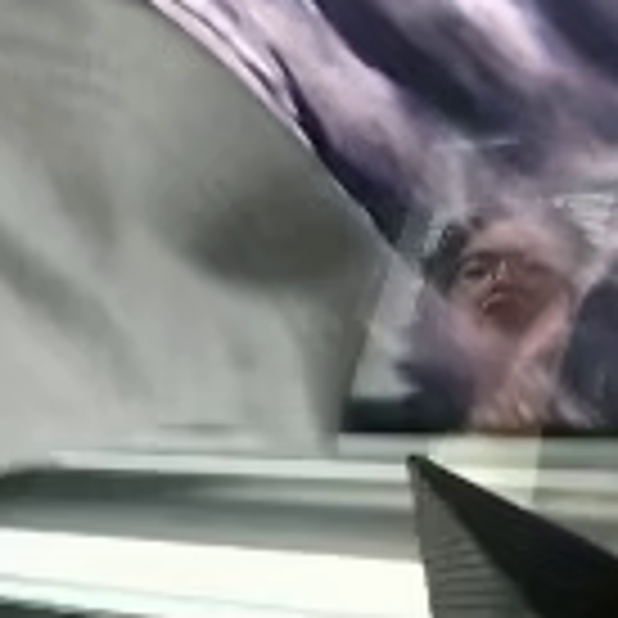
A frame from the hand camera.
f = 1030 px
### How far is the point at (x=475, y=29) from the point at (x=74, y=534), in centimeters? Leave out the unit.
21.9

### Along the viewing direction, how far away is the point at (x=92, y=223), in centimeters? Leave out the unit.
21.1

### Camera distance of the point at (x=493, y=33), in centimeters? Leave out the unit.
15.9

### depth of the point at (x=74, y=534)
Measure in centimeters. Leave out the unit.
31.9

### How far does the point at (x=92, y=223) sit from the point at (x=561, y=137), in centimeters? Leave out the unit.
9.4

